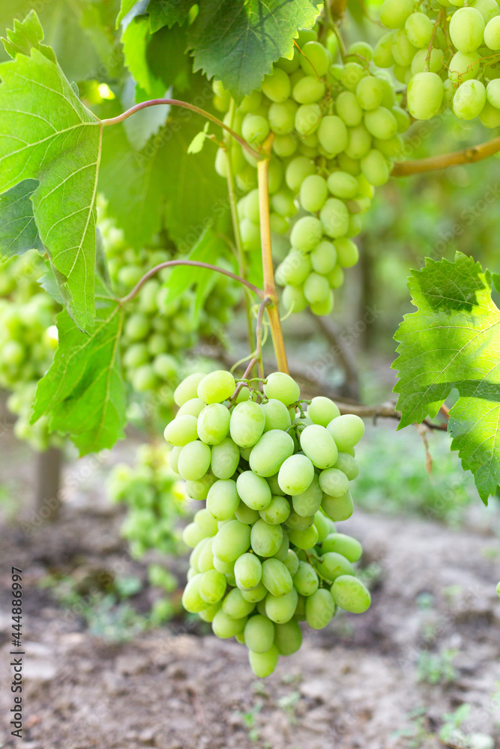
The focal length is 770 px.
**Question:** From the viewpoint of this shot, is the point at (209, 444) under 0.3 metres away? Yes or no?
**Answer:** No.

**Question:** From the viewpoint of this shot, is the green grape at pixel (425, 95) under 0.4 metres away? Yes or no?
**Answer:** No.

**Question:** From the viewpoint of this shot, is the grape stem at pixel (268, 264) under 0.25 metres away? Yes or no?
**Answer:** No.

**Question:** From the viewpoint of this shot, is the grape bunch at pixel (266, 509) under 0.3 metres away? Yes or no?
**Answer:** No.

**Question:** From the viewpoint of this shot, is the point at (54, 83) under 0.38 metres away? Yes or no?
**Answer:** No.

**Question:** From the viewpoint of this shot, is the green leaf at pixel (87, 380) under 2 metres away? Yes or no?
**Answer:** Yes.

**Question:** The point at (74, 395) and the point at (483, 347): which one is nearer to the camera?
**Answer:** The point at (483, 347).

